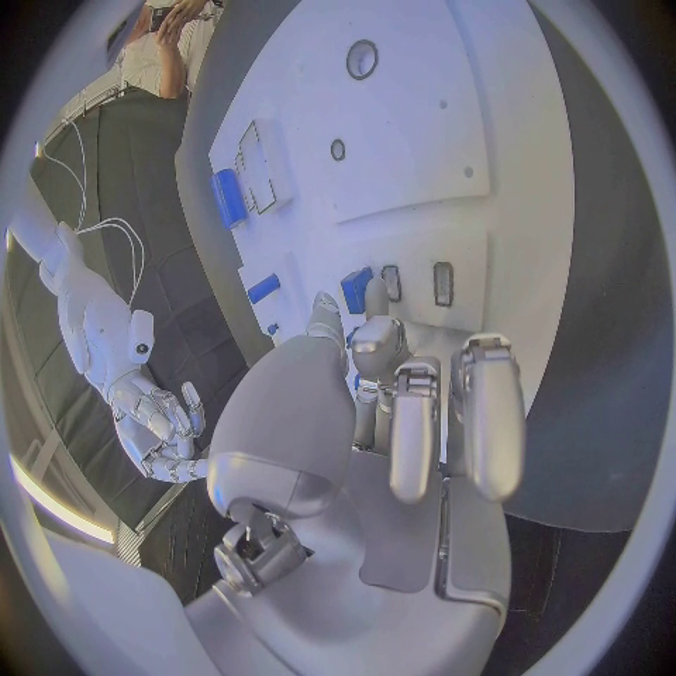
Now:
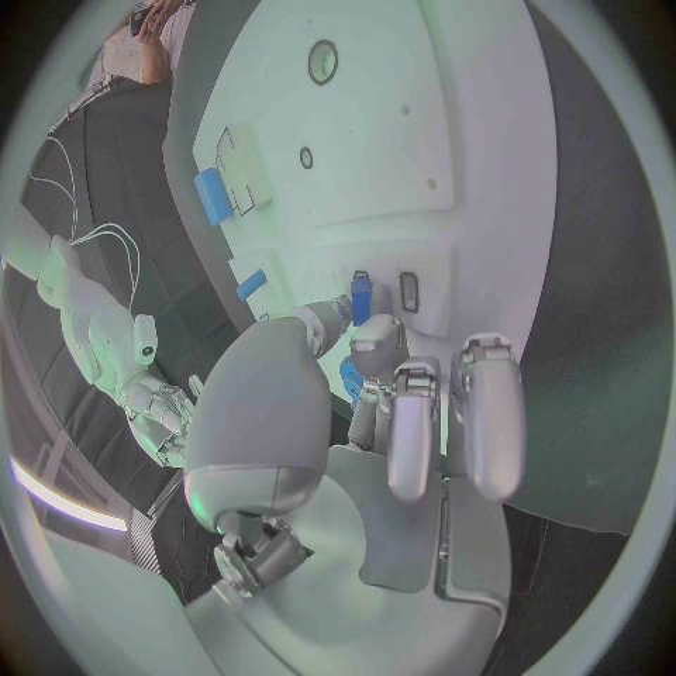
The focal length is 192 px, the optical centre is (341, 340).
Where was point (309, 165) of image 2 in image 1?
[340, 157]
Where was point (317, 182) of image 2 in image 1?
[347, 175]
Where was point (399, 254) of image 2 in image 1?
[433, 244]
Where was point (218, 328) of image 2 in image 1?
[220, 346]
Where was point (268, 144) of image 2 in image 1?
[295, 140]
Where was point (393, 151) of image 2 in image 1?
[431, 141]
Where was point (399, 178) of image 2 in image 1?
[436, 167]
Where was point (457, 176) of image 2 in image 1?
[489, 167]
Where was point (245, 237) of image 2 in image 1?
[259, 241]
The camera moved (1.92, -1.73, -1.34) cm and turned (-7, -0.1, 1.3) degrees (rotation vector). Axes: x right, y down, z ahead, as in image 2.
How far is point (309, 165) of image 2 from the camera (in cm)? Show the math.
Same point in image 1: (340, 157)
Lens distortion: too large to triangulate
Estimated depth ≈ 11.0 cm
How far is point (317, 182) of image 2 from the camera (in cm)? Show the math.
Same point in image 1: (347, 175)
Lens distortion: too large to triangulate
Estimated depth ≈ 11.4 cm
